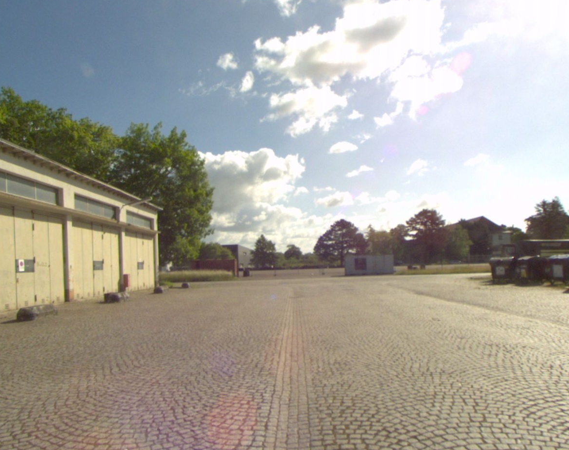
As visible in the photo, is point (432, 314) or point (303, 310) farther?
point (303, 310)

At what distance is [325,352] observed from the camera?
7738mm

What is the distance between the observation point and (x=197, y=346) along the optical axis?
8898 millimetres

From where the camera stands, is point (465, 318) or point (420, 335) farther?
point (465, 318)

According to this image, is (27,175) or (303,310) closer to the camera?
(303,310)

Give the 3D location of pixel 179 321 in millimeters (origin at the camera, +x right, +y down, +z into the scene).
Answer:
(-3045, 2852, 12848)

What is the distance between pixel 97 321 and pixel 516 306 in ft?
42.6

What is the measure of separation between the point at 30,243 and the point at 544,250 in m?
26.1

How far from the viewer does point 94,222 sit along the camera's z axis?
2163 cm

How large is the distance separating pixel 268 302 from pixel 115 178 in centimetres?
2048

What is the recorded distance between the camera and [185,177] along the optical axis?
34815mm

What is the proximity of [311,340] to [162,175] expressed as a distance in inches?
1107

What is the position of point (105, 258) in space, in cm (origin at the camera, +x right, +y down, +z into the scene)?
(-910, 179, 2286)

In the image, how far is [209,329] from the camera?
11013 millimetres

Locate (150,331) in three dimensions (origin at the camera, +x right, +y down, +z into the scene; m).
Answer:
(-3.29, 2.65, 10.82)

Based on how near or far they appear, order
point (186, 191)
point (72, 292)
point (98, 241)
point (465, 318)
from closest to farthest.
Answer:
point (465, 318) < point (72, 292) < point (98, 241) < point (186, 191)

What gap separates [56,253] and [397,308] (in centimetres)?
1372

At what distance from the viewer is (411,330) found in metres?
9.49

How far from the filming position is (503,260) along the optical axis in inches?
963

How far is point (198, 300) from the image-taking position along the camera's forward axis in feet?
67.4

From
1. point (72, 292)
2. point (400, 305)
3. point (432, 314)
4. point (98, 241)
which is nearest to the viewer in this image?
point (432, 314)

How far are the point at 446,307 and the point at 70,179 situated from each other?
16147 millimetres

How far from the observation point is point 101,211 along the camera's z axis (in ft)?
75.6
